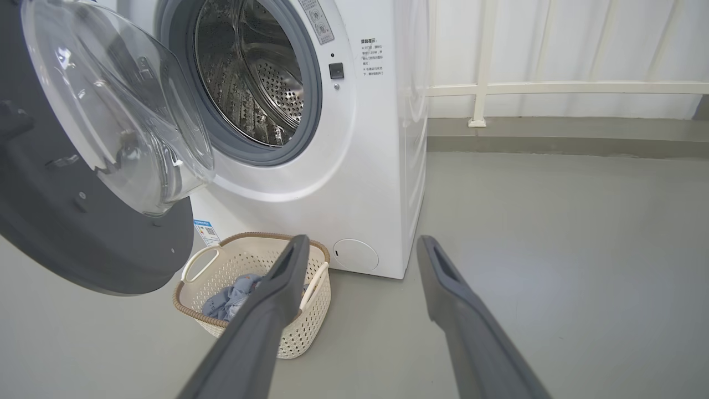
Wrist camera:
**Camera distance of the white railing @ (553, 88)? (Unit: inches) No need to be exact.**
40 inches

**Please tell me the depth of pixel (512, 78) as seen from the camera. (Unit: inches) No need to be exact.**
43 inches

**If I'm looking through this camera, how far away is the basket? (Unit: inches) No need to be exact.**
26 inches

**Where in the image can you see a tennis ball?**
Tennis ball not found

